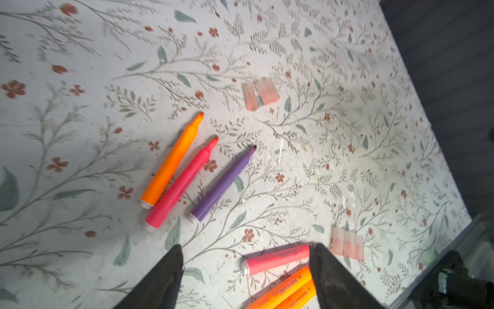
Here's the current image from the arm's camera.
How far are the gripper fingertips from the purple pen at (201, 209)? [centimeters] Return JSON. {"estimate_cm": 11.2}
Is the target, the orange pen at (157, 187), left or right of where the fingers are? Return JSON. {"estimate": "left"}
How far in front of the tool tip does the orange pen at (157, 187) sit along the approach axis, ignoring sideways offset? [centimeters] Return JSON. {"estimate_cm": 8.8}
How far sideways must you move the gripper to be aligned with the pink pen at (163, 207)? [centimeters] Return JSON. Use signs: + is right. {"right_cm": -8.5}
